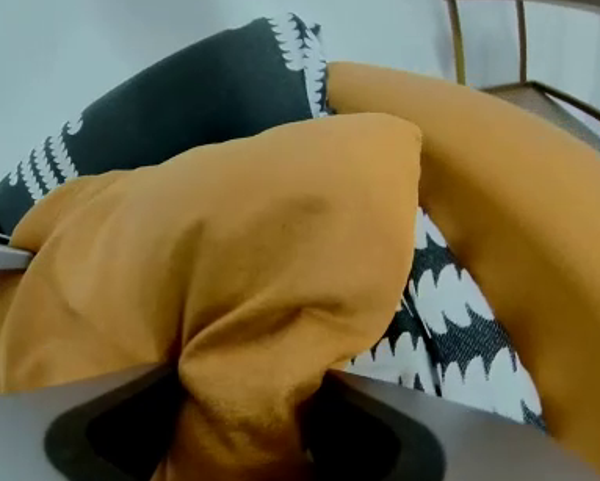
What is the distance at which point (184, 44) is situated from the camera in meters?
0.349

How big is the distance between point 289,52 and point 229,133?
17.9 centimetres

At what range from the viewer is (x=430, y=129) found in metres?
0.185

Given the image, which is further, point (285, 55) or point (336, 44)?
point (336, 44)

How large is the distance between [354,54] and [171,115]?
1.308 ft

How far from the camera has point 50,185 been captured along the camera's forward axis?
0.349 m

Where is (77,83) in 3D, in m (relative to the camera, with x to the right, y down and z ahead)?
(-0.444, -0.350, 0.309)

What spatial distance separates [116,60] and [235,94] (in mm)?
271

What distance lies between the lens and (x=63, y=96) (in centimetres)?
30.9

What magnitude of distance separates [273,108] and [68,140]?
437mm

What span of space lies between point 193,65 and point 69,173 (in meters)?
0.352

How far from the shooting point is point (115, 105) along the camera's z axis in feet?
1.100

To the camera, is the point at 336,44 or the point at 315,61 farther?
the point at 336,44

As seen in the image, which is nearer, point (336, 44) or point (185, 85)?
point (185, 85)

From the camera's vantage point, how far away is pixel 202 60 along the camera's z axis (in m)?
0.343

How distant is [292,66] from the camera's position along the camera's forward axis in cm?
36.6

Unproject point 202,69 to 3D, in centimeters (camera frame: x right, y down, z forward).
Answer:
(-15.6, -30.9, 34.7)

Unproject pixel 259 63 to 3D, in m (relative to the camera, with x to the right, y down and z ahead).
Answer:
(-0.056, -0.308, 0.356)

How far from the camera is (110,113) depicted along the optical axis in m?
0.337

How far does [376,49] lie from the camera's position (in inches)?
17.54

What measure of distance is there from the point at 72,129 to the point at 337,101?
521 millimetres
